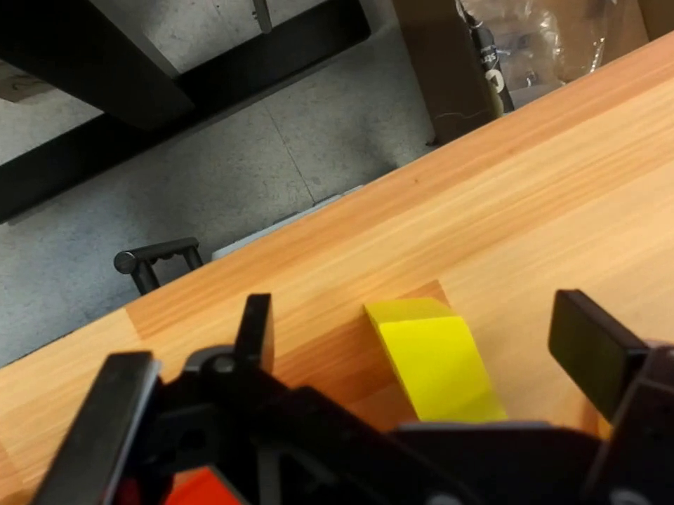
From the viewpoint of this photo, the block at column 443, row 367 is 17.1 cm away.
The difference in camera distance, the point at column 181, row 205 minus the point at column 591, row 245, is 57.6 cm.
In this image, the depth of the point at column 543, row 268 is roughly 21.3 cm.
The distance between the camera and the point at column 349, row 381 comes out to 21.2 cm.
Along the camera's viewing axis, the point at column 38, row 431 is 20.8 cm out.
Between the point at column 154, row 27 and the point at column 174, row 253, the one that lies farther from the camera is the point at column 154, row 27.
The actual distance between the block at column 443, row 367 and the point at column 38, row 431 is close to 16.5 cm.
